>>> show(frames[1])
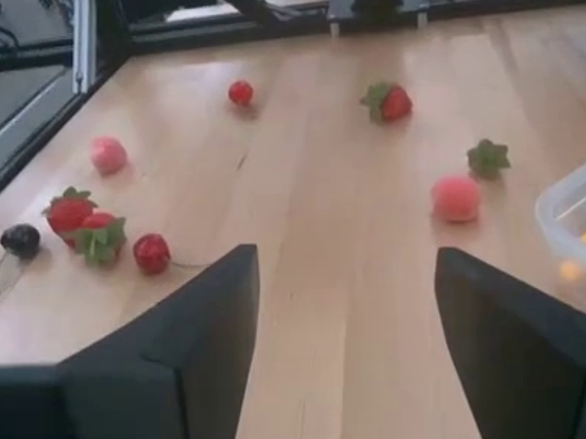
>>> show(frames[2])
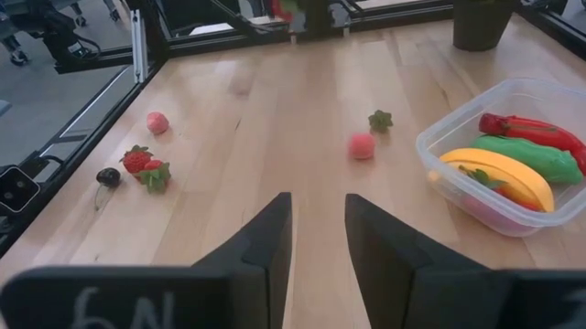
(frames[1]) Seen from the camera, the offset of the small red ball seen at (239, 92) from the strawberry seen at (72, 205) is 107 mm right, 115 mm up and 143 mm forward.
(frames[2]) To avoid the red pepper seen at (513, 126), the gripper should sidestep left.
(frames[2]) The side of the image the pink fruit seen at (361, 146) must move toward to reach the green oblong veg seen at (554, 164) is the right.
